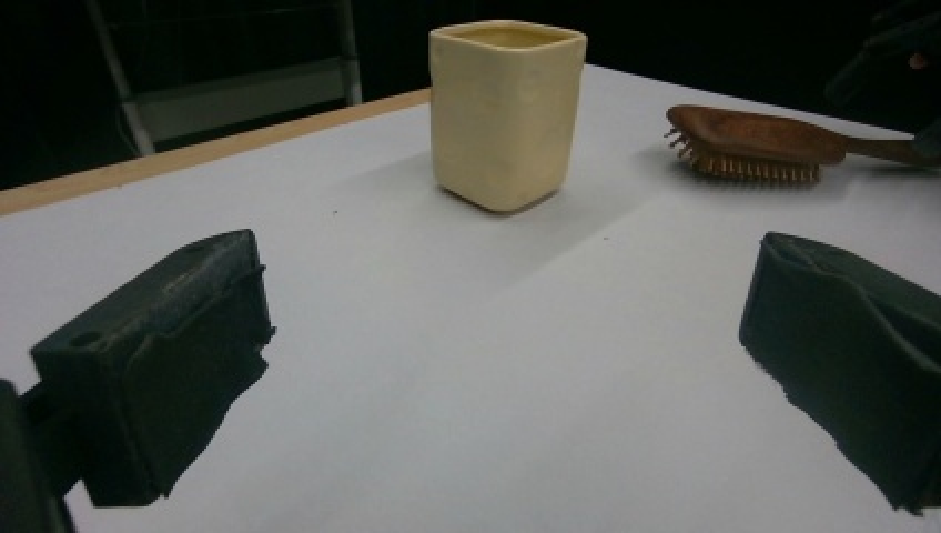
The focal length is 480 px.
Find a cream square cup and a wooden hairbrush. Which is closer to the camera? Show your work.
Cream square cup: at (504, 63), depth ≈ 27.5 cm
Wooden hairbrush: at (740, 145), depth ≈ 36.8 cm
Comparison: 27.5 < 36.8
Closer: cream square cup
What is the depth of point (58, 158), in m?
1.346
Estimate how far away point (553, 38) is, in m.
0.323
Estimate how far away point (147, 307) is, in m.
0.065
